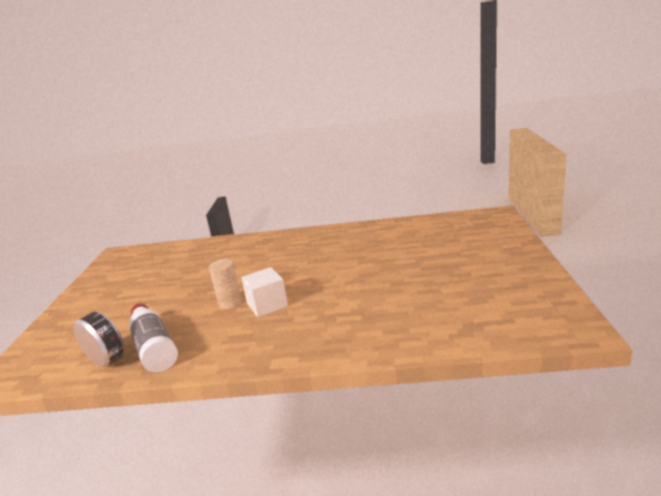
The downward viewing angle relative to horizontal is 25 degrees.
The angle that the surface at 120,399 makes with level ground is 90 degrees.
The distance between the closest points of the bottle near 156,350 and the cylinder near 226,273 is 103 millimeters.
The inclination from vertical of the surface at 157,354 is 0 degrees.
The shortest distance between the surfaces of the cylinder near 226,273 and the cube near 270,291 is 14 millimeters.
